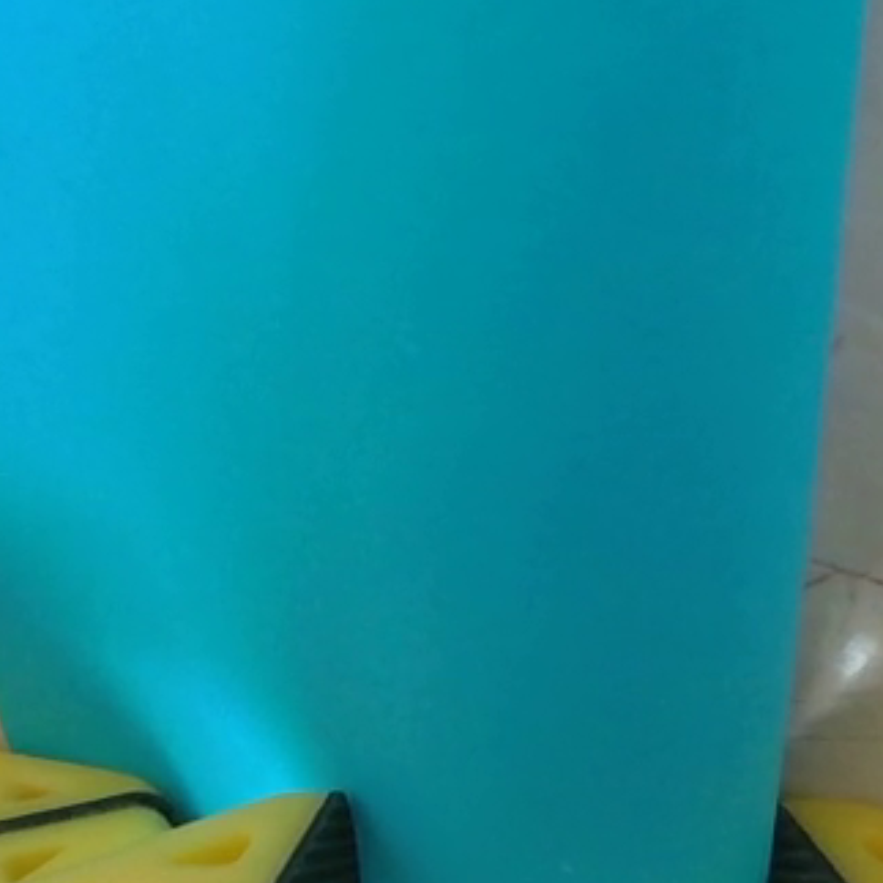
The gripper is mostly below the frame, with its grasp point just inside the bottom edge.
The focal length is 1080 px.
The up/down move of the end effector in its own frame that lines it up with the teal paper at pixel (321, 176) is 0.056 m up.
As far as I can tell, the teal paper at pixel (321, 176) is 0.074 m from the camera.
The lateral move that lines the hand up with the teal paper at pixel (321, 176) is 0.017 m to the left.
